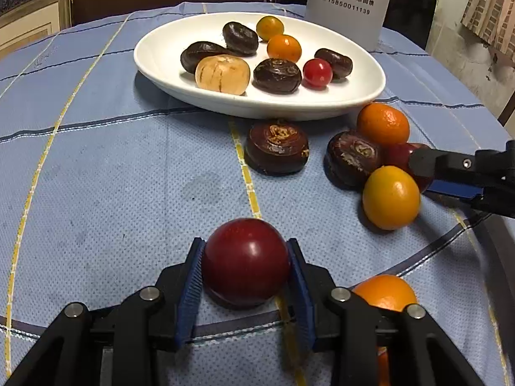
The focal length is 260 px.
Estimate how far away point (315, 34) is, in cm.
30.0
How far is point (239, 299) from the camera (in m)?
0.097
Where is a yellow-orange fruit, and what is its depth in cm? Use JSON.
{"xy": [390, 196], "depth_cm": 12.3}
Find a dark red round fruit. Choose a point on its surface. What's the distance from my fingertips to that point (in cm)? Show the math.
Where the fingertips would meet: at (243, 249), depth ≈ 13.1 cm
Dark red round fruit: at (245, 261), depth ≈ 9.3 cm
Forward = object depth - fingertip depth = 9.3 - 13.1 = -3.8 cm
Right of the fingertips ≈ 0.1 cm
Down from the fingertips ≈ -0.5 cm
Distance = √(forward² + right² + down²) = √((-3.8)² + 0.1² + (-0.5)²) = 3.8 cm
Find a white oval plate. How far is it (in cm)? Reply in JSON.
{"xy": [164, 49], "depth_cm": 24.6}
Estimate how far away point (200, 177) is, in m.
0.159
